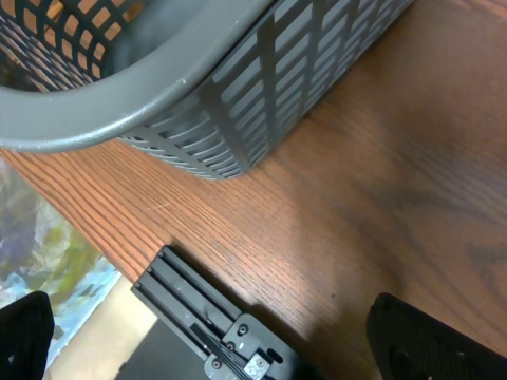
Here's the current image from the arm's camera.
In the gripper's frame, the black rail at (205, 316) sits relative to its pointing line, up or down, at 182 mm down.
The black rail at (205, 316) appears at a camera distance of 331 mm.
